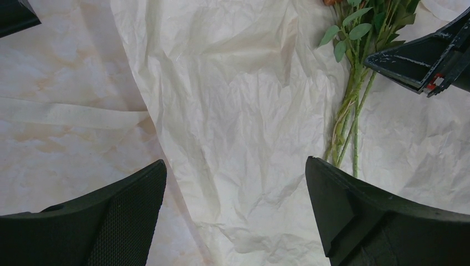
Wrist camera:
Q: If this image is rotated 90 degrees counterclockwise, would the bouquet at pixel 363,34 end up above or below the gripper?
A: Above
Q: Hit the bouquet at pixel 363,34 from its left side, as seen in the image: would it move toward the picture's middle?
A: No
